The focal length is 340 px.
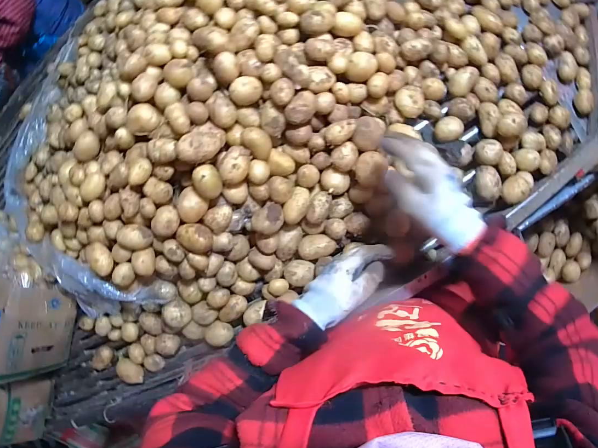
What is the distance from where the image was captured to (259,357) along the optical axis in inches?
15.31

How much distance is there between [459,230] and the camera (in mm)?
362

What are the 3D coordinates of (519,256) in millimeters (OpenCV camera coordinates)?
(257, 38, 326)

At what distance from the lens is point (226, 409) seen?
367mm

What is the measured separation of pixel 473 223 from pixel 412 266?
19.9cm

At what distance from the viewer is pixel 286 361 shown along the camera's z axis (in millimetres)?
405

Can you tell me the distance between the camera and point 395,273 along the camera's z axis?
1.826ft

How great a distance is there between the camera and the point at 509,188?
484 mm

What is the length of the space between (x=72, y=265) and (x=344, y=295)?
493 millimetres

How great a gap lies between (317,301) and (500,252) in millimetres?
235

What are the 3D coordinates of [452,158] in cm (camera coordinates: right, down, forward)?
(26.4, -10.7, 52.3)

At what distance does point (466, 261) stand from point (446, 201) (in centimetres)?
7.6

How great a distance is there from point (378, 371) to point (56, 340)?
76.1 cm

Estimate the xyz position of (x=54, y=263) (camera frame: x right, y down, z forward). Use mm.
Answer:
(-475, 83, 532)

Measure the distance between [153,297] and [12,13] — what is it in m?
0.865

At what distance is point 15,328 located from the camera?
19.52 inches

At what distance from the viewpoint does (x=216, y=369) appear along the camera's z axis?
1.296ft

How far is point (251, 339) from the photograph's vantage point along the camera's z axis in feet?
1.317
